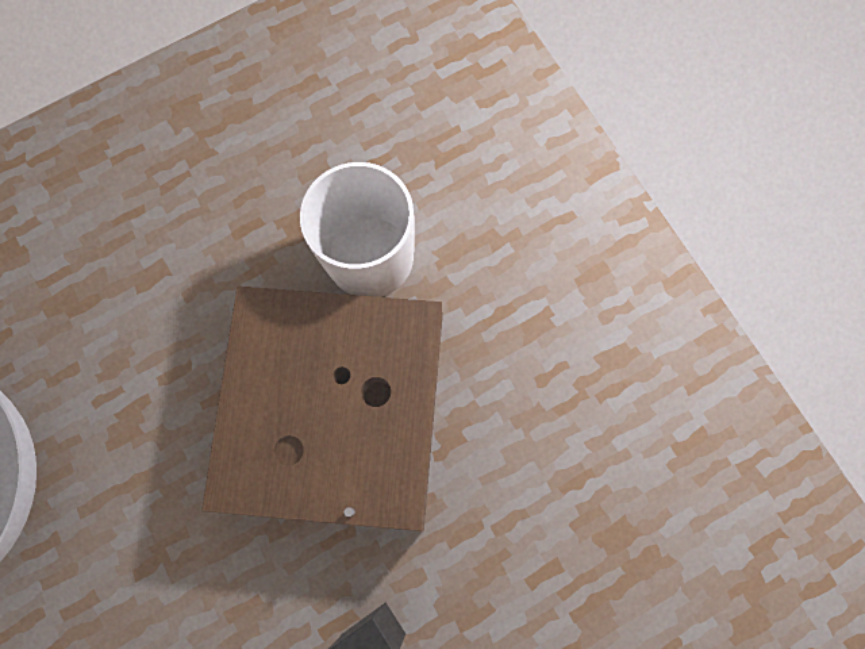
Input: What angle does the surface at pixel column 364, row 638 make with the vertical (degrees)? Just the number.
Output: 90
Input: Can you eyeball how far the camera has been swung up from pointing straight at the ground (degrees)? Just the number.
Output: 14
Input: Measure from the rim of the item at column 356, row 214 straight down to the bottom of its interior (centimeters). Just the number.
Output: 10
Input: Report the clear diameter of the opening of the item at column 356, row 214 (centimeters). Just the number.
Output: 8
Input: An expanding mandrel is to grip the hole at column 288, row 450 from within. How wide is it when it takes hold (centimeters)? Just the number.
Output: 2
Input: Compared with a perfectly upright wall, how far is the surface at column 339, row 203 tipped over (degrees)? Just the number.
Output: 3
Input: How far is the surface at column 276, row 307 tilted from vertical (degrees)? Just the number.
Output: 90
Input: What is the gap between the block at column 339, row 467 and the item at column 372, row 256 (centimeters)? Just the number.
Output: 1
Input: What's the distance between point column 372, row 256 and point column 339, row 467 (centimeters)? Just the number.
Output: 20
